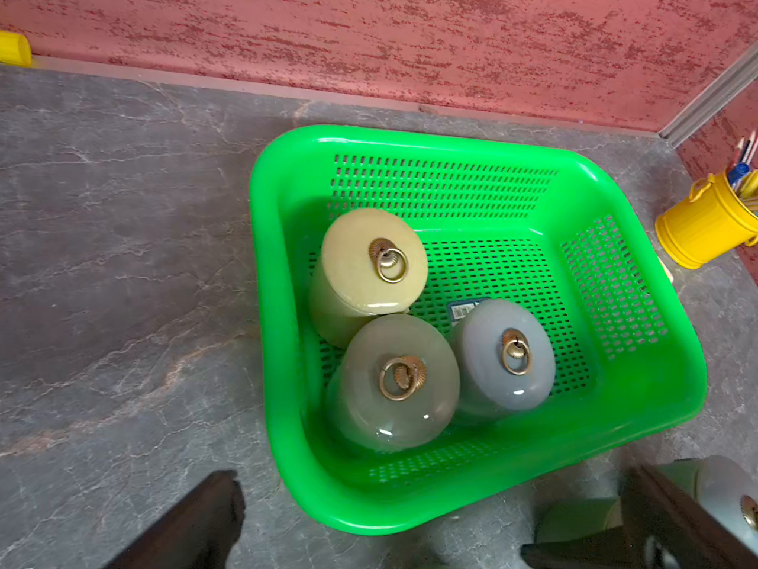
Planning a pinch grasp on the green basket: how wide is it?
I'd say 26.6 centimeters.
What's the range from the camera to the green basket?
Approximately 48.9 centimeters.
